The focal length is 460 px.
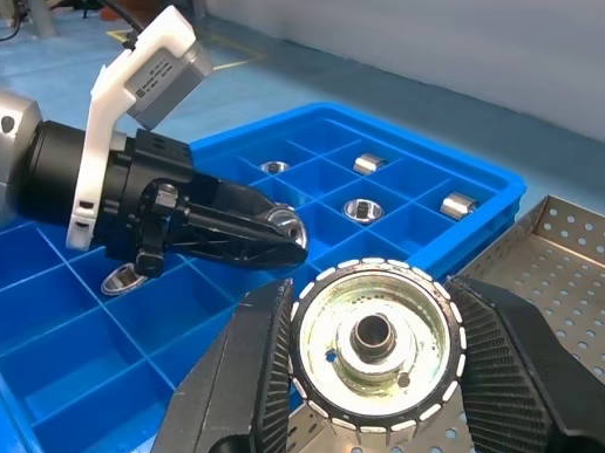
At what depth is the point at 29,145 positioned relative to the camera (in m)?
0.217

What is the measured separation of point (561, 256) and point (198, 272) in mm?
297

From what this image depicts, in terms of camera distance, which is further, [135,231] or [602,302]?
[602,302]

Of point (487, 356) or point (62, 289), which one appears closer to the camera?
point (487, 356)

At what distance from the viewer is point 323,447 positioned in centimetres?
24.8

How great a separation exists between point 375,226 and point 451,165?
0.107 m

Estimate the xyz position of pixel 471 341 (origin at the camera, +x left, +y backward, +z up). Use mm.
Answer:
(-31, -84, -21)

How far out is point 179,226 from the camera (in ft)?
0.779

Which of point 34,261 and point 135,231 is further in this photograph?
point 34,261

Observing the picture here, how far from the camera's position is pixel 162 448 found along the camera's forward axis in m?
0.057

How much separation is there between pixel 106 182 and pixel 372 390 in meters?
0.184

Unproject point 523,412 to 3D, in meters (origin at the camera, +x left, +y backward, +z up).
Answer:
(-0.031, -0.063, -0.026)

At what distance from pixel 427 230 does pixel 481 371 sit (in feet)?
0.963

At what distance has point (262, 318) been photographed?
79mm

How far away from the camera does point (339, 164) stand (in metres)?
0.448

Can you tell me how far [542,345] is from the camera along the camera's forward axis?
68 mm

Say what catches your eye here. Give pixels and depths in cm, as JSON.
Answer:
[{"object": "blue tray", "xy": [54, 358], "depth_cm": 26.1}, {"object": "toothed metal roller", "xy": [373, 344], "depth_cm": 8.3}]

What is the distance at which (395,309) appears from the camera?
91 millimetres
